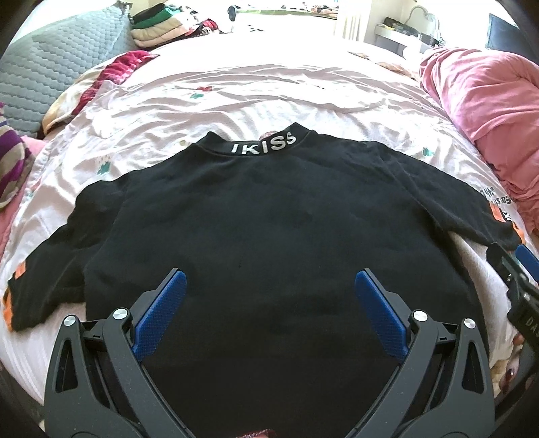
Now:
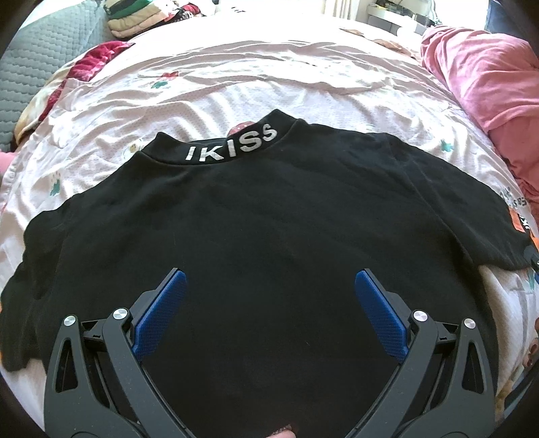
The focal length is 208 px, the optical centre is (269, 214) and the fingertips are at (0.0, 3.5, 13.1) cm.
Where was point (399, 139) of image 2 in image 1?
[386, 146]
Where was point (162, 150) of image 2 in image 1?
[213, 144]
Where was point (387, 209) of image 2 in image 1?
[373, 190]
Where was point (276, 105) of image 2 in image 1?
[294, 119]
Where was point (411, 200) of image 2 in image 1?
[393, 187]
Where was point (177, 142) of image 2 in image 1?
[223, 140]
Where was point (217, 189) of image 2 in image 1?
[256, 172]
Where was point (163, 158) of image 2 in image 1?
[214, 150]
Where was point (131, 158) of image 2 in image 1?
[187, 148]
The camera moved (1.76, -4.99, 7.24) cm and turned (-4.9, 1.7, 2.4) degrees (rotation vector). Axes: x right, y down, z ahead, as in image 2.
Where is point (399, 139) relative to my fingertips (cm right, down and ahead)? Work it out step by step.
Same point in image 1: (386, 146)
Lens distortion: large, but it has little effect on this depth
Corrected for the turn = (386, 146) rotated by (4.9, -1.7, -2.4) degrees = (378, 122)
Disparity in x = 378 - 399 = -21 px
Pixels from centre = 378 - 269 = 109 px
Depth = (focal length × move right - pixels from centre × move ahead) / disparity = (208 × 1.76 - 109 × 7.24) / (-21) = (366.08 - 789.16) / (-21) = -423.08 / (-21) = 20.1 cm
Right of the camera ≈ 15.5 cm
Down from the camera ≈ -9.0 cm
Offset = (right, down, depth) - fingertips = (15.5, -9.0, 20.1) - (0.0, 3.5, 13.1) = (15.5, -12.5, 7.0) cm
Would the fingertips close on that exact spot? no
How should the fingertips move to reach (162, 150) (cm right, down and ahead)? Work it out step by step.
Same point in image 1: (213, 144)
Lens distortion: too large to triangulate
Depth ≈ 17.9 cm
Right of the camera ≈ -10.5 cm
Down from the camera ≈ -6.3 cm
Offset = (right, down, depth) - fingertips = (-10.5, -6.3, 17.9) - (0.0, 3.5, 13.1) = (-10.5, -9.8, 4.8) cm
Would the fingertips close on that exact spot? no
